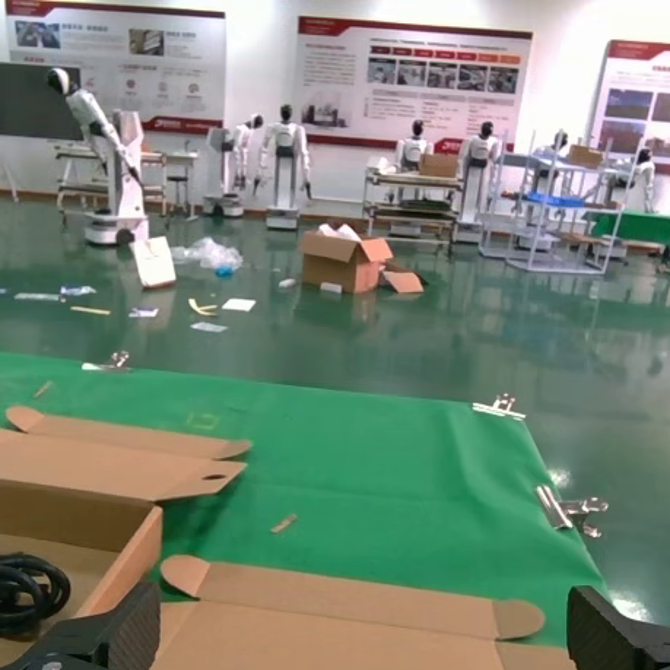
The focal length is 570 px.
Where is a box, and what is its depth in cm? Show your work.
Position in the image: (337, 262)
Endpoints: (302, 258), (379, 267)
Size in pixels = √((379 - 302)² + (267 - 258)²) = 78 px
Real size ≈ 61.9 cm
Distance = focal length × real size / size in pixels = 570 × 61.9 / 78 = 452.3 cm
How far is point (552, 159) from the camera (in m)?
5.245
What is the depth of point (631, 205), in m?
5.700
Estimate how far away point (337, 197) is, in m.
6.260
